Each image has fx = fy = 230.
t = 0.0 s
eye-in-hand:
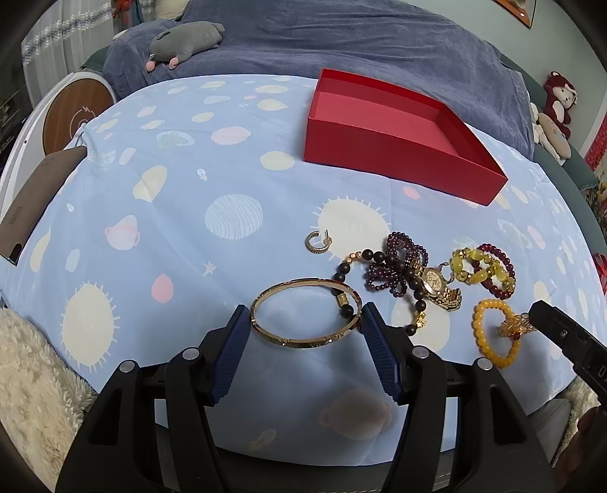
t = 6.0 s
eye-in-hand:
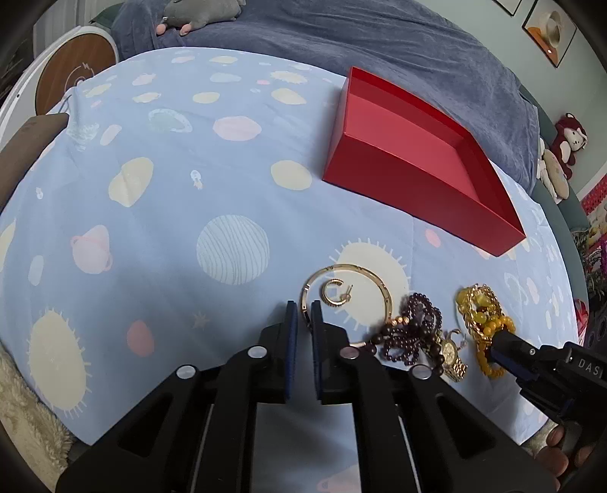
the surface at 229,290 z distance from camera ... 124 mm
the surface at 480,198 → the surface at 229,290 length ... 342 mm
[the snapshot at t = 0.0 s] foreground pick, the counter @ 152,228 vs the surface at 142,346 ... the surface at 142,346
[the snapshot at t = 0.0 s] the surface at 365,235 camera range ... 177 mm
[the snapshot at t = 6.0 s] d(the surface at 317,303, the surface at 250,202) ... 82 mm
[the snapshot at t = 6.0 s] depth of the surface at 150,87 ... 210 mm
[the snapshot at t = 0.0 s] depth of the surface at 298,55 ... 756 mm
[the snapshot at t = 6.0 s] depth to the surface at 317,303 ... 124 mm
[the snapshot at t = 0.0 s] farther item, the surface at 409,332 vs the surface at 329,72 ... the surface at 329,72
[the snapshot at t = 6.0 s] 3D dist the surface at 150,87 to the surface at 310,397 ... 379 mm
